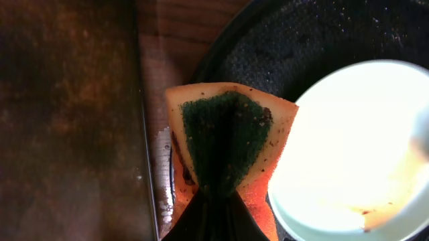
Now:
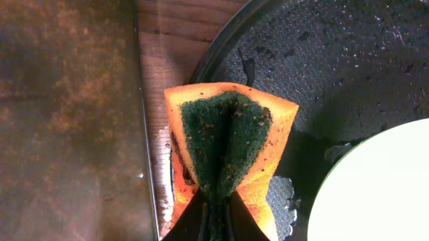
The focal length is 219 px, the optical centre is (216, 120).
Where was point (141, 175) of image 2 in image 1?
[140, 178]
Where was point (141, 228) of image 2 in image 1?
[141, 230]
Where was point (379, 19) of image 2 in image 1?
[377, 21]
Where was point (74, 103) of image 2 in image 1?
[73, 105]
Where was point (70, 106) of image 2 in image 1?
[70, 108]
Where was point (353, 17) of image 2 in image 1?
[352, 19]
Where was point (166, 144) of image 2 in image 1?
[166, 146]
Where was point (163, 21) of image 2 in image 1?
[162, 24]
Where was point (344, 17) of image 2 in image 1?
[343, 19]
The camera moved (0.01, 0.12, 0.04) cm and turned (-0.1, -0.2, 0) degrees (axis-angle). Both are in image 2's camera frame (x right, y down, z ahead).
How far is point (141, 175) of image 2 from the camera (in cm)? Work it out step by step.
In image 1: (140, 178)
Lens distortion: small
With the camera's turn undone = (140, 178) rotated by (0.1, 0.2, 0) degrees = (141, 178)
Disparity in y = 178 - 175 = 3 px, too small to triangulate
Depth by eye ≈ 19.5 cm
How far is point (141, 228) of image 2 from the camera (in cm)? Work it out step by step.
In image 1: (141, 230)
Lens distortion: small
With the camera's turn undone = (141, 230) rotated by (0.1, 0.2, 0) degrees = (142, 229)
Disparity in x = 142 - 141 = 1 px, too small to triangulate
Depth by eye ≈ 20.4 cm
